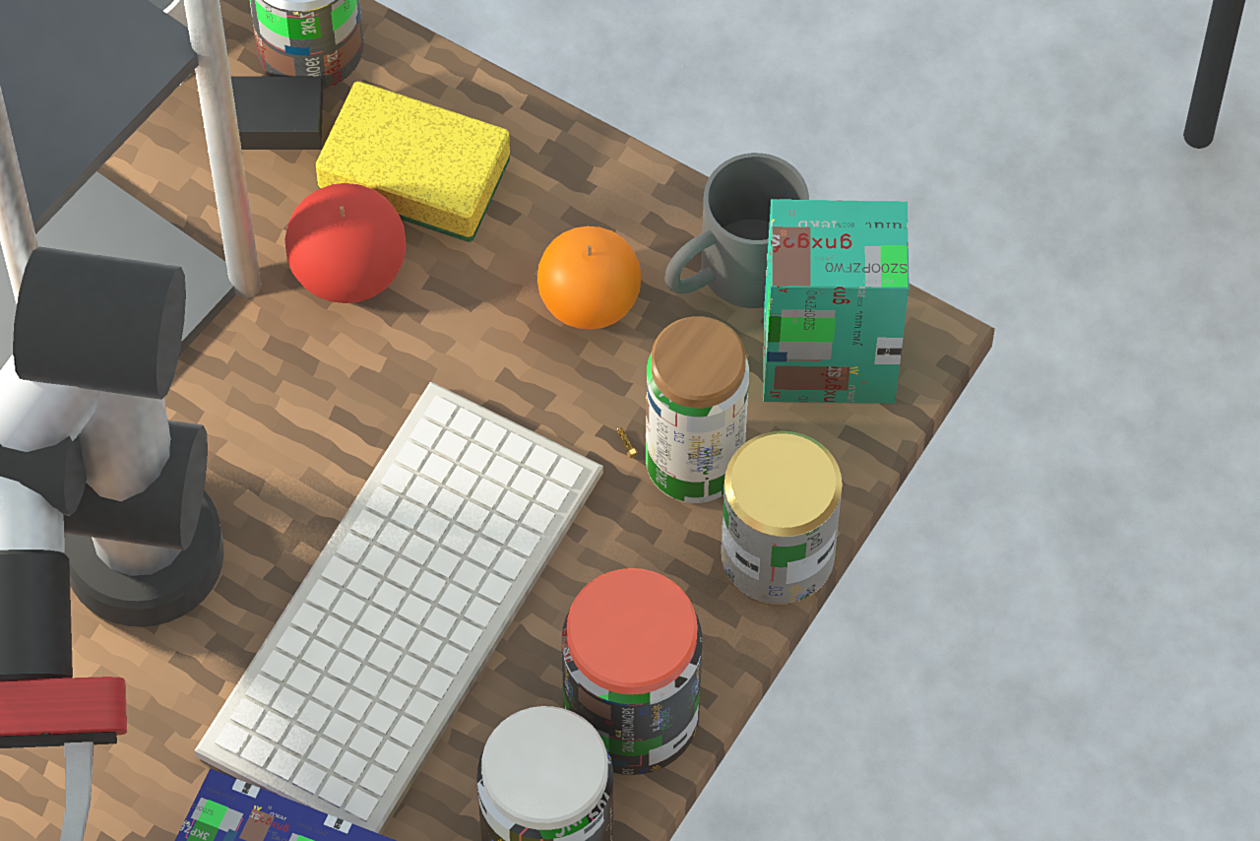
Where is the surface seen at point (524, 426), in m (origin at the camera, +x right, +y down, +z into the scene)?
(-0.070, 0.004, 2.918)

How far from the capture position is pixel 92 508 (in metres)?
2.74

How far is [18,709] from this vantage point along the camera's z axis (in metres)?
2.65

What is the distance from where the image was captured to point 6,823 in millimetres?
2788

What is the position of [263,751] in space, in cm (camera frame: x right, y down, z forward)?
(-23.2, 20.9, 279.3)

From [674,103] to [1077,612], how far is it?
0.63m

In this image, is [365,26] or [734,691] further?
[365,26]

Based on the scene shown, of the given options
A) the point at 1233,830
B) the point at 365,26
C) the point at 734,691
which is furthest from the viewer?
the point at 1233,830

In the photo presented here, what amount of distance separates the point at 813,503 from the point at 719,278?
9.13 inches

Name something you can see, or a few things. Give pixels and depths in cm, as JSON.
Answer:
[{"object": "jar", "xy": [634, 667], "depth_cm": 268.8}]

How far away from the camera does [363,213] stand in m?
2.91

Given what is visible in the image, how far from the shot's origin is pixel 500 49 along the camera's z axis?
4.14 metres

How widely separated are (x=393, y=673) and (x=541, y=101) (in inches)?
17.47

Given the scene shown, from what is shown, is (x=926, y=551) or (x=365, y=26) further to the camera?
(x=926, y=551)

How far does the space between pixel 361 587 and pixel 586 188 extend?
1.112 ft

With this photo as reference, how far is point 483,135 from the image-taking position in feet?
9.77

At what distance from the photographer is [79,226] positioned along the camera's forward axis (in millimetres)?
2971

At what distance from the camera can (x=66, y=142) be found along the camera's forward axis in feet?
8.73
